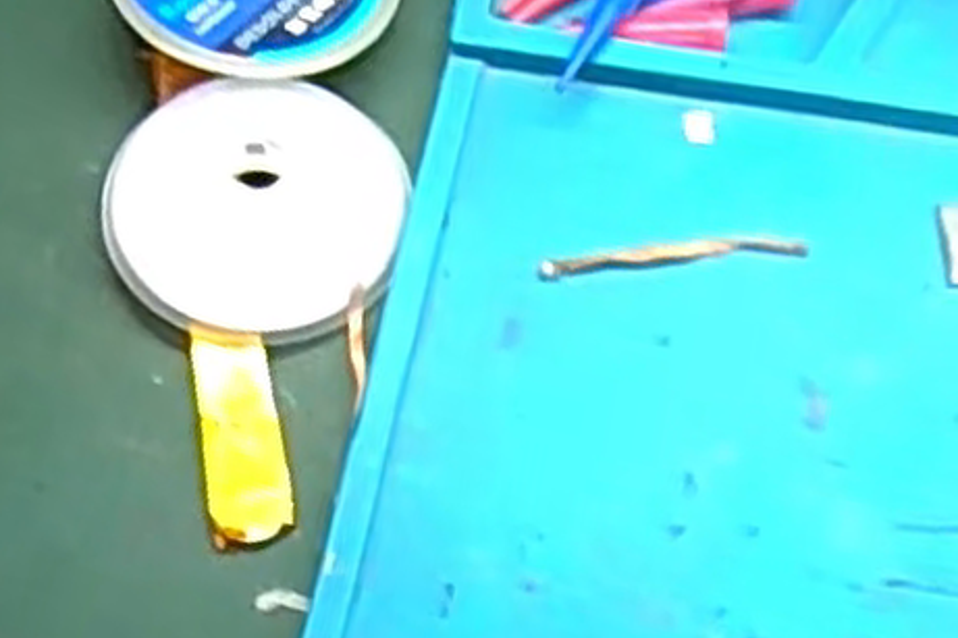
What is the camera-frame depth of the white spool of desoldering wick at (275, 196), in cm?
22.1
